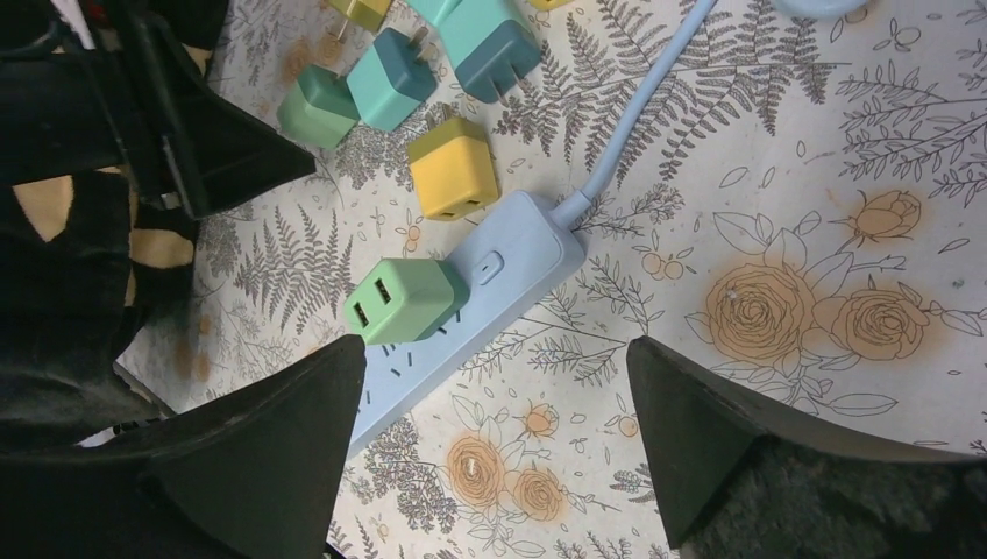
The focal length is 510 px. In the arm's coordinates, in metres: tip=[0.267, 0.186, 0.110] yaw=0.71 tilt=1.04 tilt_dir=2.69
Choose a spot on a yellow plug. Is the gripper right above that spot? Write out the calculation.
Yellow plug: at (451, 162)
Going straight down, the gripper lands at: (628, 330)
Gap right in the image ≈ -0.083 m
Gap up in the image ≈ 0.087 m
Image right, in the arm's axes = (cos(yaw), sin(yaw)) = (cos(0.71), sin(0.71)) = (0.758, 0.652)
Image up, in the arm's axes = (-sin(yaw), cos(yaw)) = (-0.652, 0.758)
Move = gap right × image right + gap up × image up = -0.083 × (0.758, 0.652) + 0.087 × (-0.652, 0.758) = (-0.120, 0.012) m
Target = tip + move = (0.267, 0.186) + (-0.120, 0.012) = (0.147, 0.198) m
Length of the move = √((-0.120)² + 0.012²) = 0.121 m
Lined up (within 0.02 m)? 0.121 ≥ 0.02, so no
